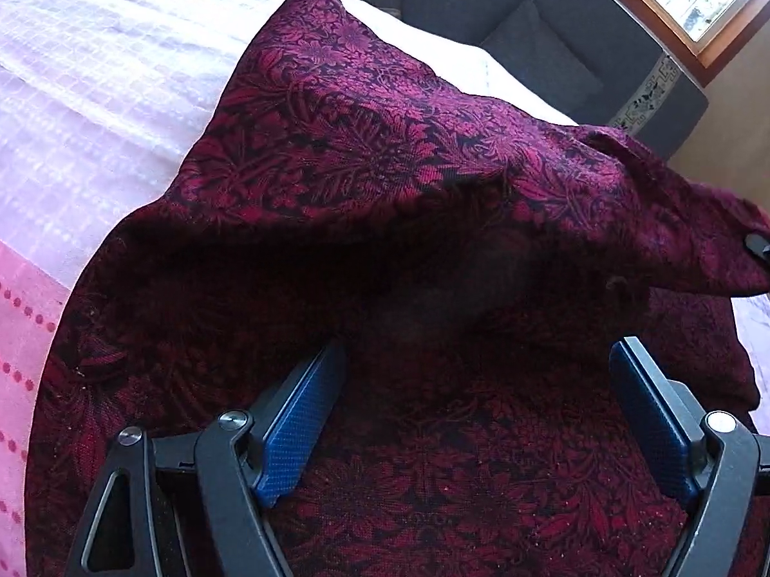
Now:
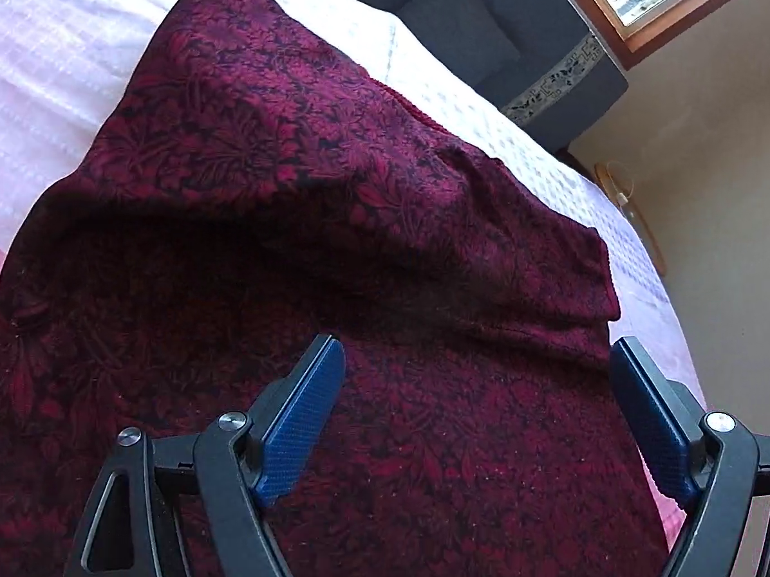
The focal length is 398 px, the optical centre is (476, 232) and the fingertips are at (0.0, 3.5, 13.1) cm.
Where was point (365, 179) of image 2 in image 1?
[520, 171]
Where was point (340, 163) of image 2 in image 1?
[488, 157]
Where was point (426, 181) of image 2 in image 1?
[583, 168]
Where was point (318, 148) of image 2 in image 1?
[459, 146]
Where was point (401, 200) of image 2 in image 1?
[565, 190]
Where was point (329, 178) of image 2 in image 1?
[481, 174]
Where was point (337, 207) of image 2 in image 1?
[495, 206]
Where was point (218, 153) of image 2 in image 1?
[339, 164]
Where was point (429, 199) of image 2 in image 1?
[594, 186]
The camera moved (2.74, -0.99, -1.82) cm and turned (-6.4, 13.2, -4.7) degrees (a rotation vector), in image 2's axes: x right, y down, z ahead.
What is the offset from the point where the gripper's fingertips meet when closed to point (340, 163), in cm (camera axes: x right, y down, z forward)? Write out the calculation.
Same point in image 1: (488, 157)
Lens distortion: too large to triangulate
Depth ~ 15.8 cm
Right of the camera ~ -5.7 cm
Down from the camera ~ -2.9 cm
Offset = (right, down, depth) - fingertips = (-5.7, -2.9, 15.8) - (0.0, 3.5, 13.1) = (-5.7, -6.4, 2.7) cm
Between the fingers? no
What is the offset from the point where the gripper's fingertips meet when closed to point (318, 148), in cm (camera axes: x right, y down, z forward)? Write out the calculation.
Same point in image 1: (459, 146)
Lens distortion: too large to triangulate
Depth ~ 15.2 cm
Right of the camera ~ -6.5 cm
Down from the camera ~ -3.4 cm
Offset = (right, down, depth) - fingertips = (-6.5, -3.4, 15.2) - (0.0, 3.5, 13.1) = (-6.5, -6.9, 2.1) cm
Between the fingers? no
